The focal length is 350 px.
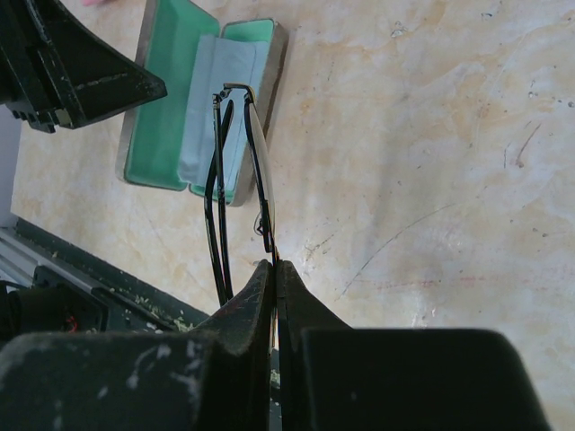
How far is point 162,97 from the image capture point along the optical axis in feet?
0.920

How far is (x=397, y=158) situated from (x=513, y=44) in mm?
96

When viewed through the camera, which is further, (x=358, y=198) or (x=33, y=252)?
(x=33, y=252)

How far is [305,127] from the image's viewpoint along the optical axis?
0.295 m

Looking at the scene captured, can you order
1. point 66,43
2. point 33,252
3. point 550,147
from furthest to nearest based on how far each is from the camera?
point 33,252 > point 66,43 > point 550,147

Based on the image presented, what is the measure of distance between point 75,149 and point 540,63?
54.7 cm

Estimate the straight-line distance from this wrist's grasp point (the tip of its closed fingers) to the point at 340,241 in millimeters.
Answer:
132

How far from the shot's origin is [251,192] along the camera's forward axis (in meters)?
0.324

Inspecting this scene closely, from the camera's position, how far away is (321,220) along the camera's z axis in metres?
0.283

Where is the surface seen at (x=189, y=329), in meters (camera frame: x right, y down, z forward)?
(-0.105, 0.120, 0.376)

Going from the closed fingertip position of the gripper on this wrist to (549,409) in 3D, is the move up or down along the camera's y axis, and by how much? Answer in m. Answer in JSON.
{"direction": "down", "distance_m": 0.088}

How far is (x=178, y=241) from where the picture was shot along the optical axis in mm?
376

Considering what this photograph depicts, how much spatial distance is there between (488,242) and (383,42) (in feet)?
0.532

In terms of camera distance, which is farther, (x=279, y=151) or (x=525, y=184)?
(x=279, y=151)

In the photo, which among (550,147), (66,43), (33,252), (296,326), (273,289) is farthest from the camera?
(33,252)

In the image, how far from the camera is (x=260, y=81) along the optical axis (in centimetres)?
30.0

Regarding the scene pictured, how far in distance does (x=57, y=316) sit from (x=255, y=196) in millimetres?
337

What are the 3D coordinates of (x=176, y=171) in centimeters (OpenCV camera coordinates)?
(-10.3, -4.3, 32.5)

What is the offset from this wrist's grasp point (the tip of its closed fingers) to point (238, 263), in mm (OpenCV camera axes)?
(-42, 22, 178)

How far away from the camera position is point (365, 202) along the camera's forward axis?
0.263 meters

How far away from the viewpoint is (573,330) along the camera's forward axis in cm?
19.3

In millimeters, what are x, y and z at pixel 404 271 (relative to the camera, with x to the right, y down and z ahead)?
(82, 37, 245)

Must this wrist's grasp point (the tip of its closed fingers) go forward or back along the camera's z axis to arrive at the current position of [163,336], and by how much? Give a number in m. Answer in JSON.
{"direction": "back", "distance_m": 0.115}

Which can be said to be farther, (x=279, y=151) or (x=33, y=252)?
(x=33, y=252)

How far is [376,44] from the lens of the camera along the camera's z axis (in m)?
0.264

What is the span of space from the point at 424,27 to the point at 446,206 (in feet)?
0.417

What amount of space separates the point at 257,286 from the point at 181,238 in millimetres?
282
